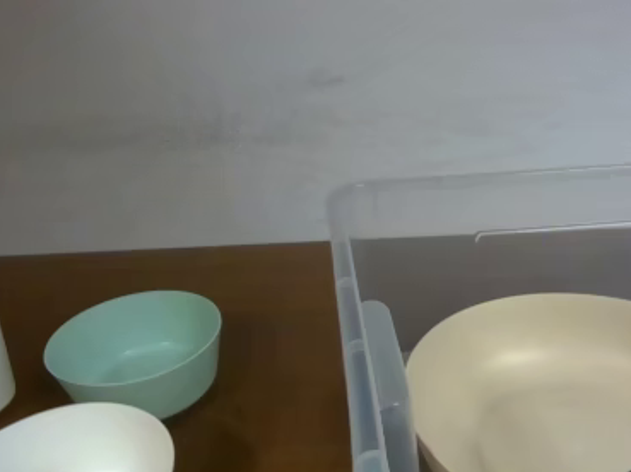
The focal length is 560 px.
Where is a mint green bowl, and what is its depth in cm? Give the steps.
Pixel: (132, 353)
Edge pixels: (57, 331), (216, 364)
Size in the image = √((216 - 57)² + (364 - 331)²) = 162 px
Actual size ≈ 11.7 cm
Depth = focal length · actual size / size in the image = 560 · 11.7 / 162 = 40.4 cm
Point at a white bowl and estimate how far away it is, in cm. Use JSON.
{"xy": [89, 443], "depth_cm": 31.5}
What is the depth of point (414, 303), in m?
0.402
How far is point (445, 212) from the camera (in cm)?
36.6
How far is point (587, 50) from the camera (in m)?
0.534
